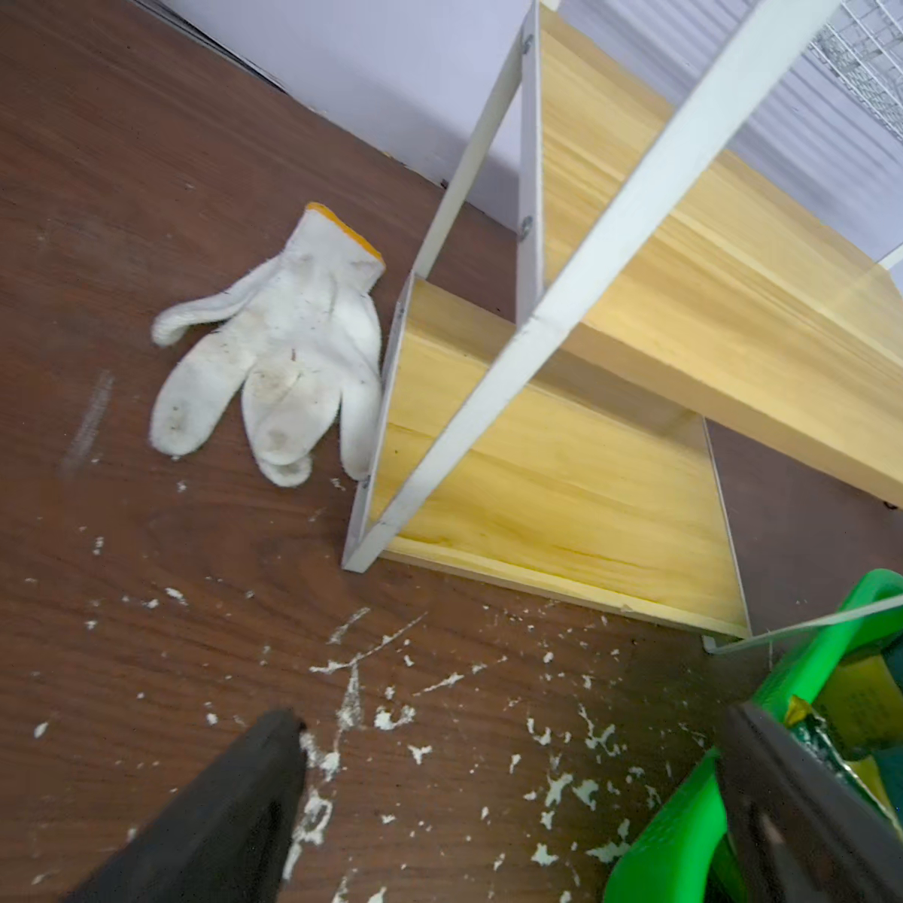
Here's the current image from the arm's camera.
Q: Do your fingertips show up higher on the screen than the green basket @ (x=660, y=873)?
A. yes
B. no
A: A. yes
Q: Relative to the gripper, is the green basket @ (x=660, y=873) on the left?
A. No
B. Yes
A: A. No
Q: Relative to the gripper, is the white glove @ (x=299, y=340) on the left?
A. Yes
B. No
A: A. Yes
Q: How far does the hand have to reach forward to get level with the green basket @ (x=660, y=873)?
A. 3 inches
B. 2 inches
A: B. 2 inches
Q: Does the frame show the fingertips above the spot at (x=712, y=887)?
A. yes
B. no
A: A. yes
